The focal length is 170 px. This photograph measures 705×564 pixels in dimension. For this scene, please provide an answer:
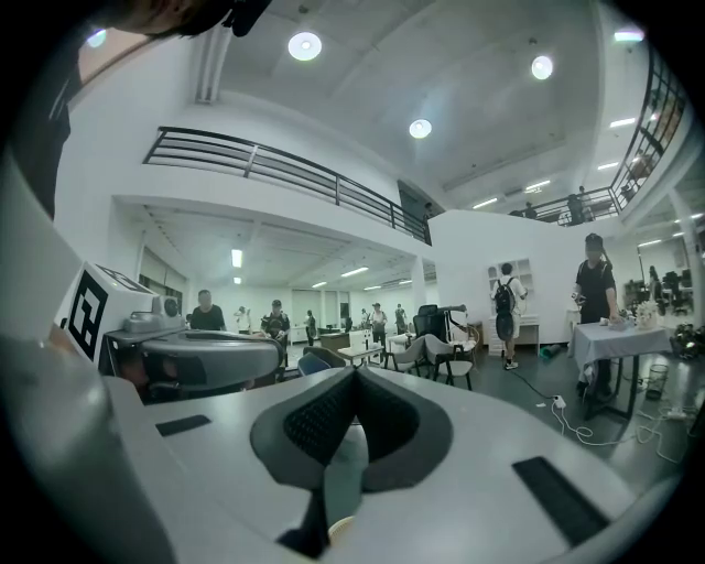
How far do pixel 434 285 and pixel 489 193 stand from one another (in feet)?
17.06

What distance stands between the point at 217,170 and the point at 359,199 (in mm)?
2508

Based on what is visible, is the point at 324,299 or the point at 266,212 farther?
the point at 324,299

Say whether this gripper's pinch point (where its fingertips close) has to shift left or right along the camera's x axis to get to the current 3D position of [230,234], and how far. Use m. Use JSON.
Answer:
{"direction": "left", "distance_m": 2.326}

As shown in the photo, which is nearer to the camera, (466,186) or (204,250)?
(204,250)

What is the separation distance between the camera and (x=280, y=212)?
6.576 ft

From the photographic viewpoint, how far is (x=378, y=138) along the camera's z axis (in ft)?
11.90

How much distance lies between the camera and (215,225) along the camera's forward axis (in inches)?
89.22

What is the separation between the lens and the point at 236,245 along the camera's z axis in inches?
117.95

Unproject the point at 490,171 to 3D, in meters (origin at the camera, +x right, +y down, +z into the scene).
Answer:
(5.216, -4.369, 4.638)

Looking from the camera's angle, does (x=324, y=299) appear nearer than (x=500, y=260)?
No

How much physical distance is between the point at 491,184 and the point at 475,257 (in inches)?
196.98

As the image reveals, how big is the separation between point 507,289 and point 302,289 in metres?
6.10

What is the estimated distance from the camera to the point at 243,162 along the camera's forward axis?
1.86 metres

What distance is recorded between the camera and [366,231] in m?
2.90

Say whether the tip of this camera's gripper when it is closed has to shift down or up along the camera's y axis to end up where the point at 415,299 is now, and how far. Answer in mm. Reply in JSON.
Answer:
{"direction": "down", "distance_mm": 315}

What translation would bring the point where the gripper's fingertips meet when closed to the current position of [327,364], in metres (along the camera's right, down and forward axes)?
(-0.238, 0.640, 1.236)

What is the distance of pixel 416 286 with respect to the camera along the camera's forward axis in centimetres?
387.2

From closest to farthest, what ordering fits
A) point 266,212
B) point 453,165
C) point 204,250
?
1. point 266,212
2. point 204,250
3. point 453,165

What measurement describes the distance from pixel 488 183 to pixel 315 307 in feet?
29.50

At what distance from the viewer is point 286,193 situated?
6.748ft

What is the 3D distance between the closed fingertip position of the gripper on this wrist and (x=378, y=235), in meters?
3.18

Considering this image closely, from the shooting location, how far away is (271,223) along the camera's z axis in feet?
7.09

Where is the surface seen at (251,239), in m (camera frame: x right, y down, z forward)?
(-1.893, -0.805, 2.677)

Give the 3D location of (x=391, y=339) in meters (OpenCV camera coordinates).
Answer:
(0.815, 1.286, 3.662)

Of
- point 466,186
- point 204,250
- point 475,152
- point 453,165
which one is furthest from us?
point 466,186

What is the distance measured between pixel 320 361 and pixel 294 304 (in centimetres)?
505.6
